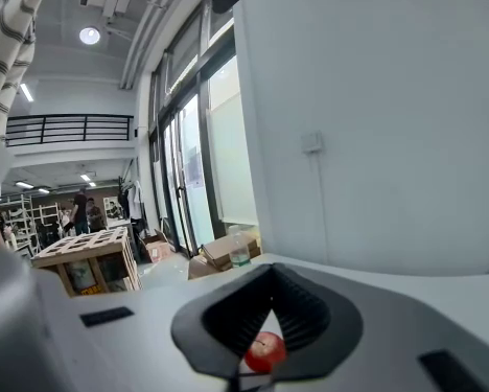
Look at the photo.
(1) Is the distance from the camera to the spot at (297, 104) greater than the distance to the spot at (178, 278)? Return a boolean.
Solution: false
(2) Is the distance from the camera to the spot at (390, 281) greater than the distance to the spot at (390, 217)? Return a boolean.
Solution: false
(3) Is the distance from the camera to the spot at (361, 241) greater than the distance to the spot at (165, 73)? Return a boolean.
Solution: false
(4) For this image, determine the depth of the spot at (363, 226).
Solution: Depth: 19.3 inches.
